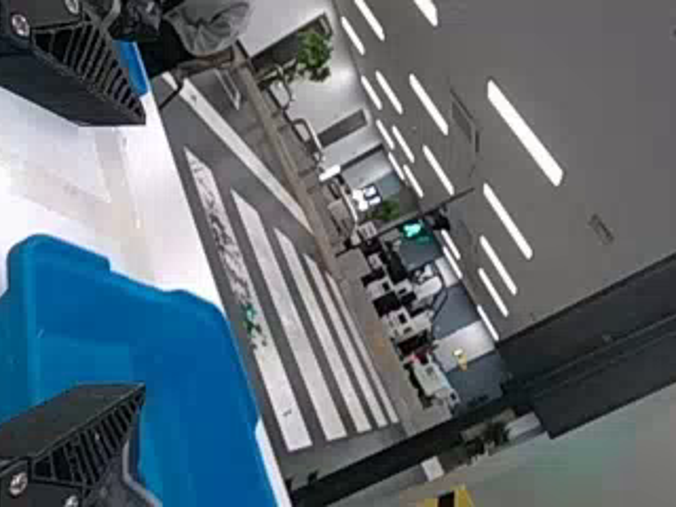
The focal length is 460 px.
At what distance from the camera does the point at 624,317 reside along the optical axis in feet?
4.985

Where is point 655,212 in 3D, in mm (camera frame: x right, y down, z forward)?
(2189, -285, 3265)

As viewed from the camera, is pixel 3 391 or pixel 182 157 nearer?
pixel 3 391

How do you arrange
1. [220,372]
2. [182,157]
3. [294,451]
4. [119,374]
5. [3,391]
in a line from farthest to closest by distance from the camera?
[182,157] → [294,451] → [220,372] → [119,374] → [3,391]

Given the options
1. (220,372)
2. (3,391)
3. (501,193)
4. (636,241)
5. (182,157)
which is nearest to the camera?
(3,391)

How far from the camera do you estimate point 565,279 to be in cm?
569.7

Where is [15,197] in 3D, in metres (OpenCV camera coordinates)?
(-0.275, -0.048, 0.374)

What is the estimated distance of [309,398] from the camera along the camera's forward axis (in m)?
3.269

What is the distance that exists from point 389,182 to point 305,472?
20.716ft

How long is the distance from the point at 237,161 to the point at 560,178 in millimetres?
3207

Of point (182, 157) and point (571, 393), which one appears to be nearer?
point (571, 393)

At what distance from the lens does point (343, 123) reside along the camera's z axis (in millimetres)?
7988

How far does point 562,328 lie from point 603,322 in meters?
0.120

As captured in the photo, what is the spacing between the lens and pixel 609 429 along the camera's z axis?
205.5cm

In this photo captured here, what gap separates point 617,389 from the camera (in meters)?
1.505

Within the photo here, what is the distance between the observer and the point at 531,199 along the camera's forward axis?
5407 millimetres

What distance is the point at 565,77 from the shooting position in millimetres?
3453

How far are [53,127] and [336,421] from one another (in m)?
3.485

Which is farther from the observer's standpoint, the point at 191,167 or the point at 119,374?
the point at 191,167

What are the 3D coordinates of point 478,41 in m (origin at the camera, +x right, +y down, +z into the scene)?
(1.370, -2.086, 4.548)

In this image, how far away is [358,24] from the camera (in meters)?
7.528

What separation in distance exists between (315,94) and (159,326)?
7850mm

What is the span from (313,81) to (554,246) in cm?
464.2
